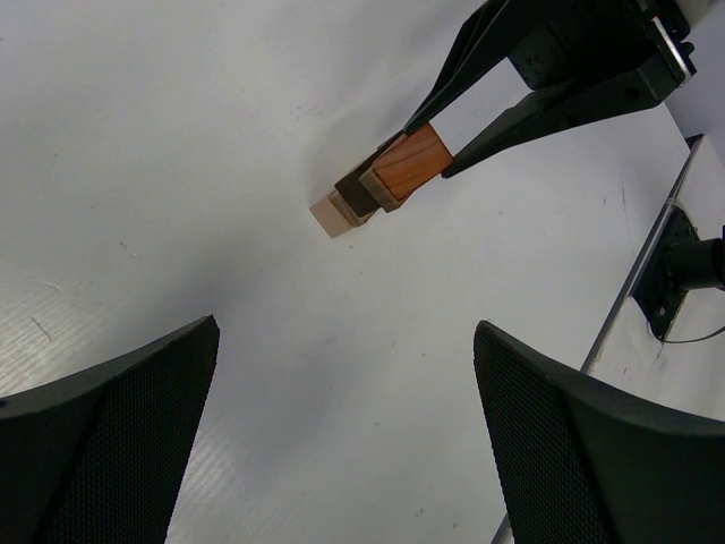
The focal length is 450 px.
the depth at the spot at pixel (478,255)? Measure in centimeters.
43.2
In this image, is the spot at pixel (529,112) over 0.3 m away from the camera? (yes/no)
No.
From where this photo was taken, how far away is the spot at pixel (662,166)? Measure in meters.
0.649
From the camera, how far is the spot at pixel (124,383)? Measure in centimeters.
9.1
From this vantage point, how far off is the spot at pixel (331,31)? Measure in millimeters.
382
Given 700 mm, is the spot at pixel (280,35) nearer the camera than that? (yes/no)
Yes.
